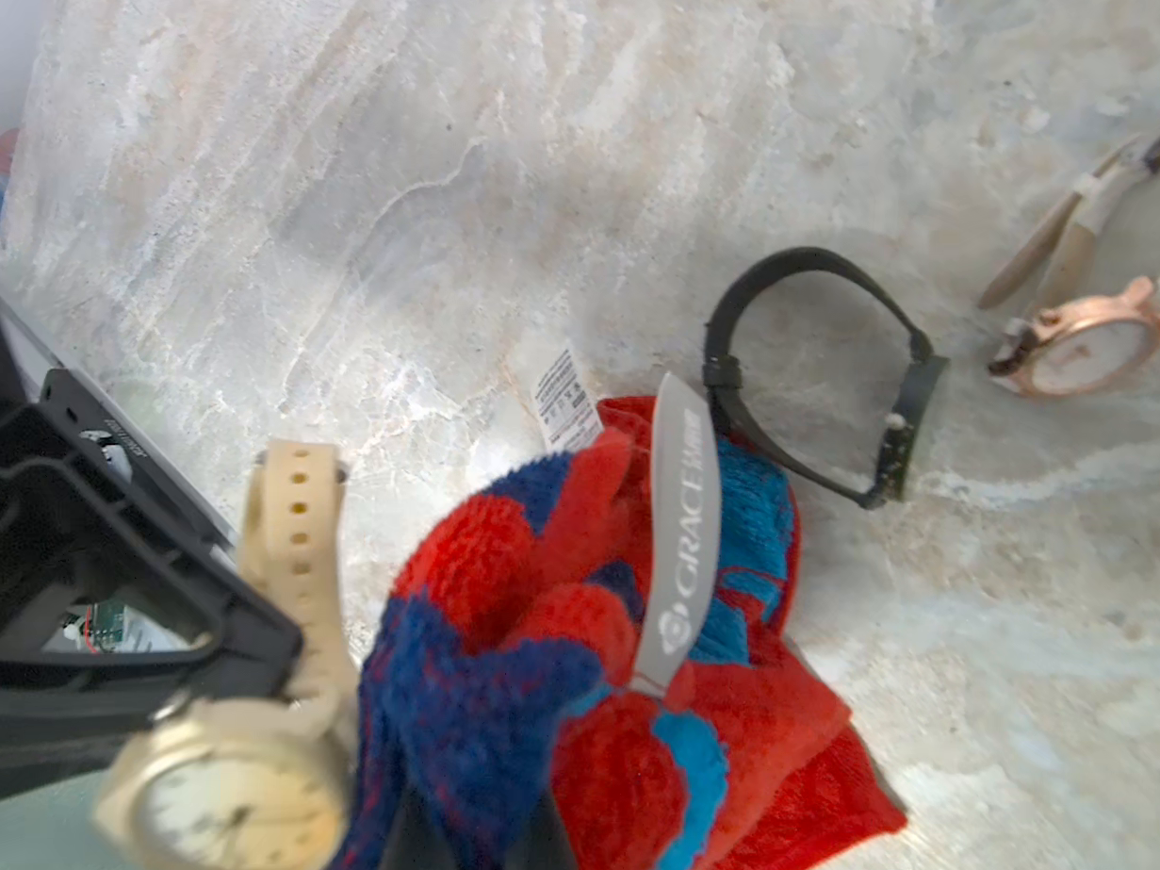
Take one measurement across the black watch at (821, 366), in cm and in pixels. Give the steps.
Physical size ≈ 7.5 cm
Edge pixels: (715, 313), (923, 417)
Size in pixels = √((923 − 715)² + (417 − 313)²) = 233 px
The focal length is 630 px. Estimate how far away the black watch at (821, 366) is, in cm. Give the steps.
Distance = focal length × physical size ÷ size in pixels = 630 × 7.5 ÷ 233 = 20.3 cm
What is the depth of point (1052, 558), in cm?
18.1
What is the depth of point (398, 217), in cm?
30.2
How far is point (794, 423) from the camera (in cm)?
21.5
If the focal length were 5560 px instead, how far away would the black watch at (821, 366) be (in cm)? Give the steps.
Distance = focal length × physical size ÷ size in pixels = 5560 × 7.5 ÷ 233 = 179.0 cm
